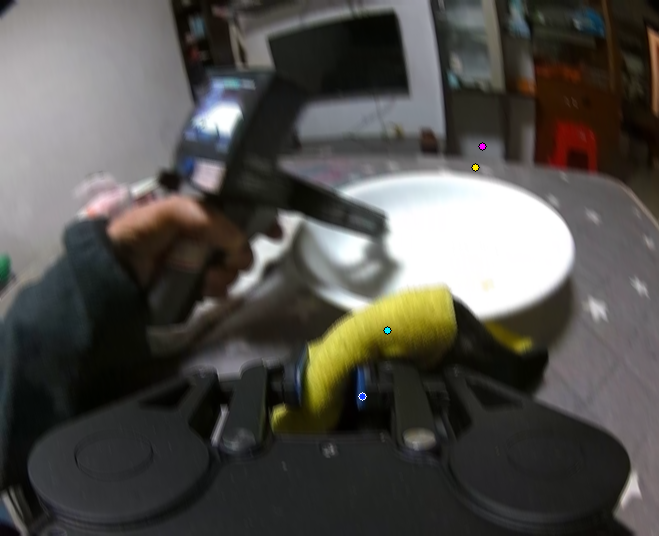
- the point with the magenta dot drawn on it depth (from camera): 173.4 cm.
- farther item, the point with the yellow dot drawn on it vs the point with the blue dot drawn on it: The point with the yellow dot drawn on it.
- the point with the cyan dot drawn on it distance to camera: 9.6 cm.
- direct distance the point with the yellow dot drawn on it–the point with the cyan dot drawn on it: 40.7 cm.
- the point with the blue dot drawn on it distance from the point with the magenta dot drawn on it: 211.9 cm.
